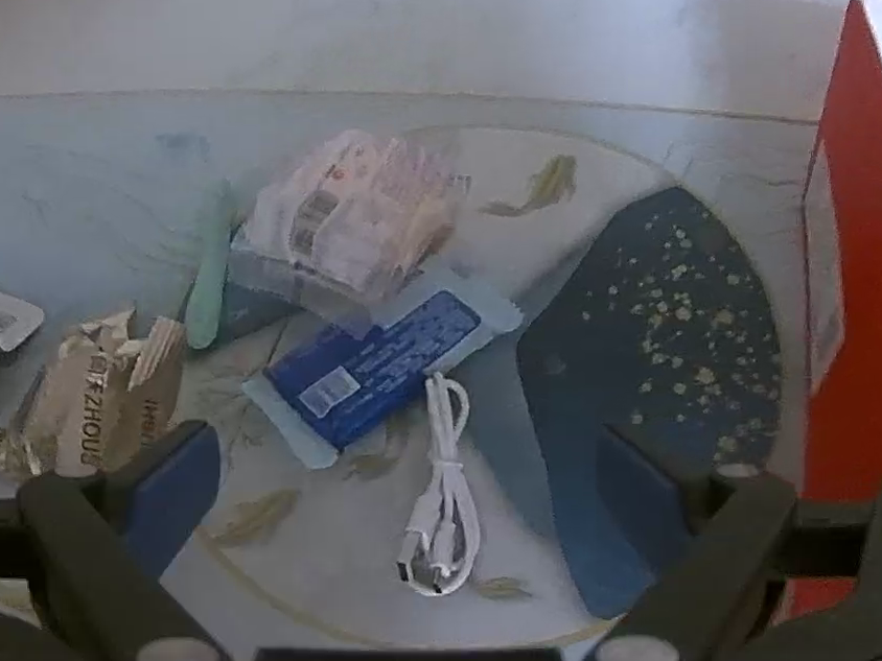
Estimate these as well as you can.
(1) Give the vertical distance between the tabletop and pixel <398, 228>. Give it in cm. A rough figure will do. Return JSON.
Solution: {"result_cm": 4}
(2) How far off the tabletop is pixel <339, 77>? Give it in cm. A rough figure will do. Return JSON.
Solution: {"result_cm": 0}
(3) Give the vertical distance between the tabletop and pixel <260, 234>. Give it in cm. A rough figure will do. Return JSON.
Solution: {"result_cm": 3}
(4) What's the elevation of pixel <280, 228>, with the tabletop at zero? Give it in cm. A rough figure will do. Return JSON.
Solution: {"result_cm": 4}
